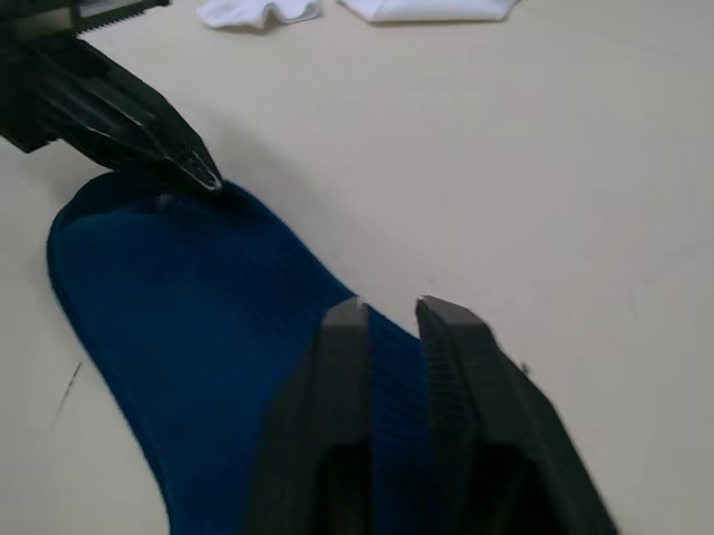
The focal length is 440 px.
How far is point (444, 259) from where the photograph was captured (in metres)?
0.166

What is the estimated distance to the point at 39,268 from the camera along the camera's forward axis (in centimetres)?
17.9

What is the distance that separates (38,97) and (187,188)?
5.7 centimetres

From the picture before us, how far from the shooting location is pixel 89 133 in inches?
5.56

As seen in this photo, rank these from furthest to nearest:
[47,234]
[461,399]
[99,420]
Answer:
[47,234] → [99,420] → [461,399]

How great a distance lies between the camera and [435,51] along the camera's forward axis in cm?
28.0

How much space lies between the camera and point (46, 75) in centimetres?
14.4

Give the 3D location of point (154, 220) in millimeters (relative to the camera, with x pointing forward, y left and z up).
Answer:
(178, 83, 19)

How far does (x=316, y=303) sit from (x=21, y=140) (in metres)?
0.130

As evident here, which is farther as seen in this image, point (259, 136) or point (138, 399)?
point (259, 136)

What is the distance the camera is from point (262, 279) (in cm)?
15.8

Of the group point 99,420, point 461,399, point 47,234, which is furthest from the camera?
point 47,234

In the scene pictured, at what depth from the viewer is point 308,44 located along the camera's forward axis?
303 millimetres

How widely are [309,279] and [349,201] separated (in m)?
0.048

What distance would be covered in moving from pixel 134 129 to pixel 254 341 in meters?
0.080

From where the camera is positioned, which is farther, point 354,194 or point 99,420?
point 354,194

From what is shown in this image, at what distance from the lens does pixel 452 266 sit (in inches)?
6.42

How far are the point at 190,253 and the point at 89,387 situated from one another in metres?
0.057

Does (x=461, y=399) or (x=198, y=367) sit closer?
(x=461, y=399)

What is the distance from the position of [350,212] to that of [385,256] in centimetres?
2.9

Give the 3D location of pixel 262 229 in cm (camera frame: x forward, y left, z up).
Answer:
(17.4, 3.7, 1.5)

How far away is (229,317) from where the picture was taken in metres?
0.148

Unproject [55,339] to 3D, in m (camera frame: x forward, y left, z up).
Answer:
(0.156, 0.109, -0.026)
